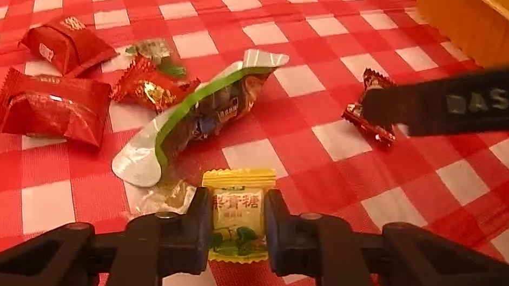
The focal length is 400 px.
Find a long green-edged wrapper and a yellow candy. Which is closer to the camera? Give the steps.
Long green-edged wrapper: at (197, 120), depth: about 19.7 cm
Yellow candy: at (238, 212), depth: about 13.6 cm
Depths: 13.6 < 19.7
Closer to the camera: yellow candy
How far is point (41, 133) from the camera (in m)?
0.203
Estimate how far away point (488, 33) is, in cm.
27.0
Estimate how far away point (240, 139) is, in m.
0.223
